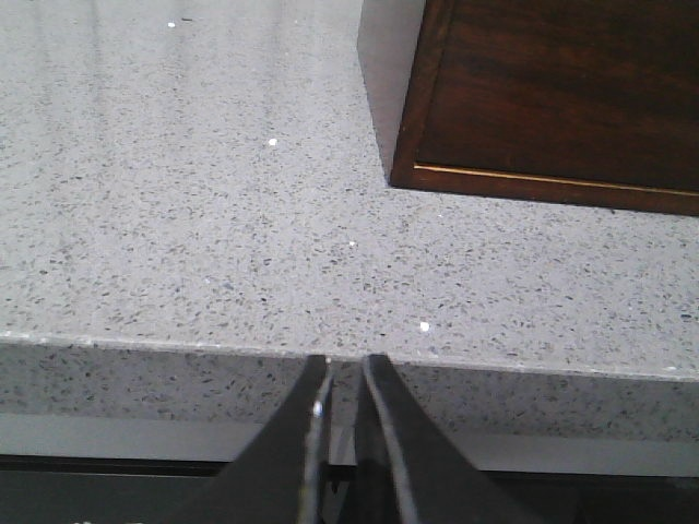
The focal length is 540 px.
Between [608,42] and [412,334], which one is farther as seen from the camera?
[608,42]

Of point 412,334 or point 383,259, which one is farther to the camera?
point 383,259

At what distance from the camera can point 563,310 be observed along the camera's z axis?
0.223 m

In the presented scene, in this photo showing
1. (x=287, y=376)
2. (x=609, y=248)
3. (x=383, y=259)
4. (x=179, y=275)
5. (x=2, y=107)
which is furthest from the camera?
(x=2, y=107)

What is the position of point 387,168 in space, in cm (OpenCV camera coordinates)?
(2.0, -3.9, 29.6)

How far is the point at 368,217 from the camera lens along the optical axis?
0.262 metres

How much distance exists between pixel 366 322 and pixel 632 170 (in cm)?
17.8

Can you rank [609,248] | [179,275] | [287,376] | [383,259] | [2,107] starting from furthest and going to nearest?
1. [2,107]
2. [609,248]
3. [383,259]
4. [179,275]
5. [287,376]

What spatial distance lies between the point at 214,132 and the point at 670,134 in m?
0.244

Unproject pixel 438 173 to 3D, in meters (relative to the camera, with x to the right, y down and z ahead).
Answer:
(0.046, -0.035, 0.283)

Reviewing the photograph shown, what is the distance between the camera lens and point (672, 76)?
25.7cm

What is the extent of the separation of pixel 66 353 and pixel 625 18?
262mm

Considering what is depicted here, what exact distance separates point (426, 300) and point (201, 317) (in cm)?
8.7

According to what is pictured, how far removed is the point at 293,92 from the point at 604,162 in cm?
21.2

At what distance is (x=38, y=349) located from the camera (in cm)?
17.8

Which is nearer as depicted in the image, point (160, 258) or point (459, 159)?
point (160, 258)

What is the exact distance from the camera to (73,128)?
0.977 feet

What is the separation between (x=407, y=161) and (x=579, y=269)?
0.321 ft

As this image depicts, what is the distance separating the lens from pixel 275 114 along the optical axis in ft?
1.148

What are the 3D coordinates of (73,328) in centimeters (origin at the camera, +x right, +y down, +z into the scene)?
(-9.3, 3.0, 18.3)

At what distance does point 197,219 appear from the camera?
24.2cm

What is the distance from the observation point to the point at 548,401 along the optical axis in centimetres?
20.0

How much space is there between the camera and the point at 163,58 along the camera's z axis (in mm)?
409
